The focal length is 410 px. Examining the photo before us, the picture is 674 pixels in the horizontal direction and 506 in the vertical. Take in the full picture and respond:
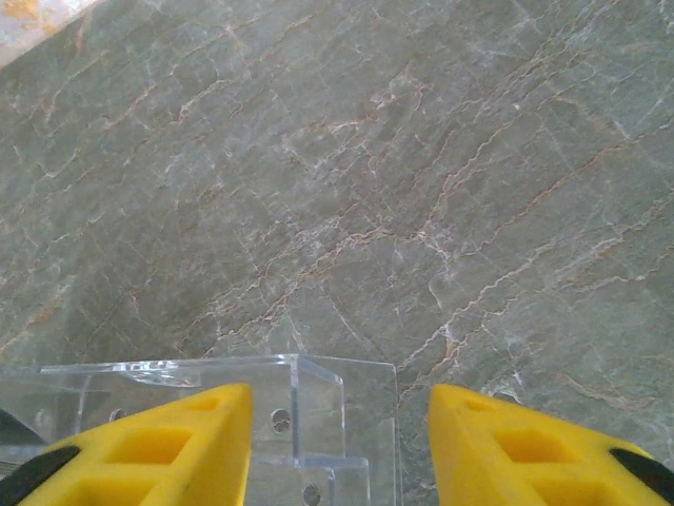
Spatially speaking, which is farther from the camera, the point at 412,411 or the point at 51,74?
the point at 51,74

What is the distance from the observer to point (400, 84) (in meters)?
0.217

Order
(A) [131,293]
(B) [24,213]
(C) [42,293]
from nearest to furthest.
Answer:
(A) [131,293] < (C) [42,293] < (B) [24,213]

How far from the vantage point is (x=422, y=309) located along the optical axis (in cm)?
18.1

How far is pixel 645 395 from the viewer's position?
0.146m

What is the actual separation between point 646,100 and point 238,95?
213 mm

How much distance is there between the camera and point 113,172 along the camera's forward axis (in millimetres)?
276

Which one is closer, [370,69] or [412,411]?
[412,411]

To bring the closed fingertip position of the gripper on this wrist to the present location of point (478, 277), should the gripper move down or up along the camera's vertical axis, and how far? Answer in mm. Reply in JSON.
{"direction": "up", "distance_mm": 23}

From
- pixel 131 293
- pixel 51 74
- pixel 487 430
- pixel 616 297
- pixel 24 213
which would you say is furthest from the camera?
pixel 51 74

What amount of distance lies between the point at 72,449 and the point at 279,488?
5.42 inches

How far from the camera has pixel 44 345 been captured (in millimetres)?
254

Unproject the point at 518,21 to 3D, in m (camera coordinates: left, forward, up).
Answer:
(-0.089, 0.204, 0.114)

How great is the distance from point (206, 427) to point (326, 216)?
0.148 m

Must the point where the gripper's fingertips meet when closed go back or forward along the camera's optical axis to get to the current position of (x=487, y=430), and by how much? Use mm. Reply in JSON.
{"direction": "back", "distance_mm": 24}

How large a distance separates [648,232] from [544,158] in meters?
0.050

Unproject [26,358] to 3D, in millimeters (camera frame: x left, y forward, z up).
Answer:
(197, 256, -69)

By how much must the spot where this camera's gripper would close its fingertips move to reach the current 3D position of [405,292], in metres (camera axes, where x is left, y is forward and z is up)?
(-0.029, 0.092, 0.016)

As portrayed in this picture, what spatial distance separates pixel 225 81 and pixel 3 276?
0.207 m

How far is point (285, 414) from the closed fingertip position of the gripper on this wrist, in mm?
106

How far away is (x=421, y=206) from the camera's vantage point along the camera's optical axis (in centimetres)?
19.4

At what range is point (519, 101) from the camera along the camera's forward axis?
19.2 cm

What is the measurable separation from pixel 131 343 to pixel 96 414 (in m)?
0.040

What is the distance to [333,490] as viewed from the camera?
172mm

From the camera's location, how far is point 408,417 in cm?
17.1

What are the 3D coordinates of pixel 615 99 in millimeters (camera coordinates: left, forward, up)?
(-119, 177, 65)
